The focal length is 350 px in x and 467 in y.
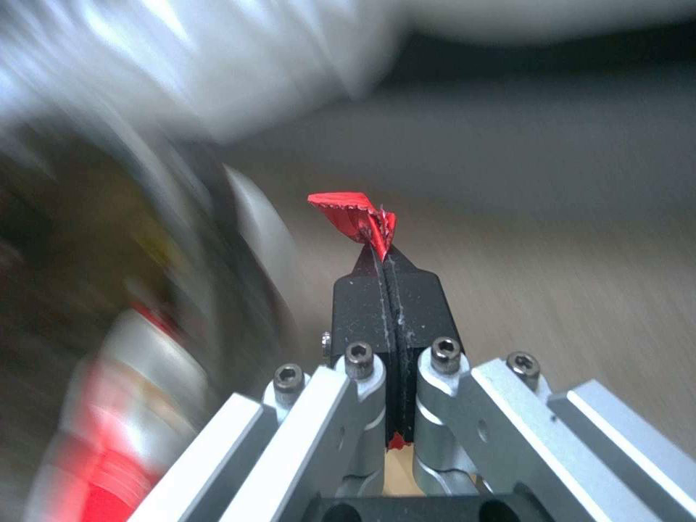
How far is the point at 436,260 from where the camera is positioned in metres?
0.492
